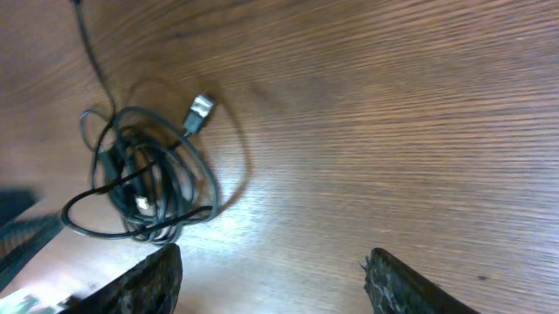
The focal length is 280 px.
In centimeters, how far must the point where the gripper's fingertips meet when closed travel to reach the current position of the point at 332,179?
9.0

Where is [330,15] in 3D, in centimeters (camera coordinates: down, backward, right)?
(-7.5, -15.0, 2.8)

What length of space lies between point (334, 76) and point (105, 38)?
8.70 inches

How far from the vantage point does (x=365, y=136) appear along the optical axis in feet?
0.517

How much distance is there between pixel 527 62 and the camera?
0.115 metres

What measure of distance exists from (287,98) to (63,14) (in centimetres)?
26.4

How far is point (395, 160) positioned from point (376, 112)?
2.8 cm

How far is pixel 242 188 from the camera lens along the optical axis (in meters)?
0.217

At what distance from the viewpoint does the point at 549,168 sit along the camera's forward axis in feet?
0.395

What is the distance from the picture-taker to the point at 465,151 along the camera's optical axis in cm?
13.5

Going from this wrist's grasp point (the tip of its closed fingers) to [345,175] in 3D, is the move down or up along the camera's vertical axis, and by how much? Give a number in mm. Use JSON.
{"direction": "up", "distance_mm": 23}

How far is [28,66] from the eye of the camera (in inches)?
13.73

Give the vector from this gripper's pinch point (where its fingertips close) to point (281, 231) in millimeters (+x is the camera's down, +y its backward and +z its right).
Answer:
(20, -113, 4)

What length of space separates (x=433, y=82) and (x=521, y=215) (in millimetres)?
73

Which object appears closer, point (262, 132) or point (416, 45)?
point (416, 45)

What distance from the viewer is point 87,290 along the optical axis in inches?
17.73

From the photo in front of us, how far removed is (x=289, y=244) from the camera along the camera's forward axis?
0.207m

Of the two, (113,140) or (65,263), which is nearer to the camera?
(113,140)

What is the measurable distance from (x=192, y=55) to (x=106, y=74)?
118 mm

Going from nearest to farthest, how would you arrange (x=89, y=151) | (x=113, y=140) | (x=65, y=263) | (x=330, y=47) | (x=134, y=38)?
(x=330, y=47)
(x=134, y=38)
(x=113, y=140)
(x=89, y=151)
(x=65, y=263)

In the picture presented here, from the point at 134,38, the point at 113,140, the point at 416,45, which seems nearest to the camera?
the point at 416,45

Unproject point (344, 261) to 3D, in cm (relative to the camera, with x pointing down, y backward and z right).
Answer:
(6.9, -18.6, 4.5)

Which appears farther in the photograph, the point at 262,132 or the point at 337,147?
the point at 262,132

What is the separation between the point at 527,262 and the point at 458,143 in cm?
6.5

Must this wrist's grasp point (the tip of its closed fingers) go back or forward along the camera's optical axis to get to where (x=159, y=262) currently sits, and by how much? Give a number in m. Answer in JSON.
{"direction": "back", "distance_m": 0.017}

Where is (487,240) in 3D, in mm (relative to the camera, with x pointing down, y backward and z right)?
(42, -140, 105)

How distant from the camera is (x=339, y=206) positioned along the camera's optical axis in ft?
0.582
